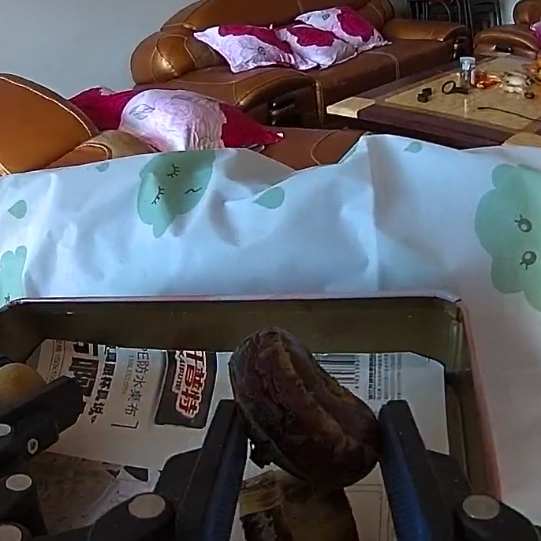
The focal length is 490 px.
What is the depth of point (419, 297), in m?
0.17
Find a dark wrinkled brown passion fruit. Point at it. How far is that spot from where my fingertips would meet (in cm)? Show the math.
Where the fingertips would meet: at (312, 423), depth ≈ 12.9 cm
Dark wrinkled brown passion fruit: at (309, 423), depth ≈ 10.1 cm
Forward = object depth - fingertip depth = 10.1 - 12.9 = -2.8 cm
Right of the fingertips ≈ -0.1 cm
Down from the fingertips ≈ -0.8 cm
Total distance = √(forward² + right² + down²) = √((-2.8)² + (-0.1)² + (-0.8)²) = 2.9 cm
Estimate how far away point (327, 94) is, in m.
2.16
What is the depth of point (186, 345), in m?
0.20
